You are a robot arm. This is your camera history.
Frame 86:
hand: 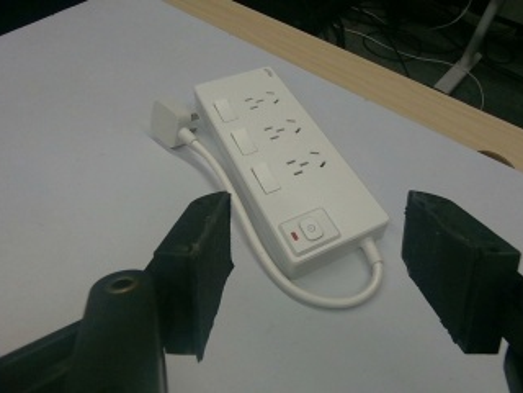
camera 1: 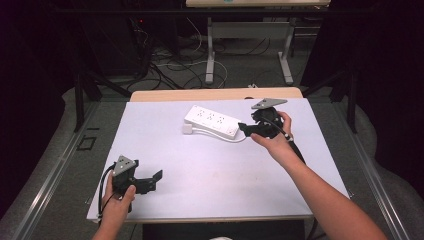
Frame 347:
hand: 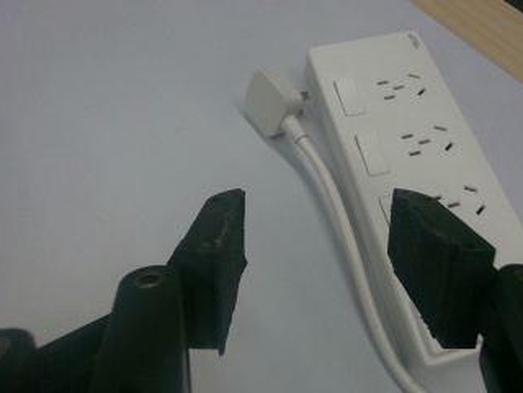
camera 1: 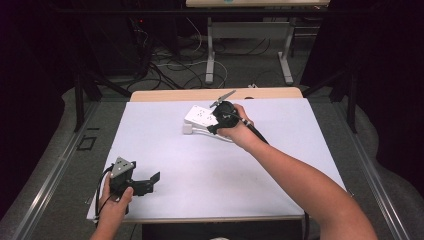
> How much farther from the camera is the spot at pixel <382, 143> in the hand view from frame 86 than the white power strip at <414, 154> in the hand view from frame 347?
12.8 cm
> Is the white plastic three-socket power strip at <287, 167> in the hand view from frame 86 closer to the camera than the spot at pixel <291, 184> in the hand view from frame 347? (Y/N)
N
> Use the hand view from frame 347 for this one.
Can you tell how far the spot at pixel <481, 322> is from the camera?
7.1 cm
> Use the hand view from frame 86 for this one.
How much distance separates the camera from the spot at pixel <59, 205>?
30.3 cm
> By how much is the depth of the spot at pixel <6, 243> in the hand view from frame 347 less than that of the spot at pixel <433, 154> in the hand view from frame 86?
10.5 cm
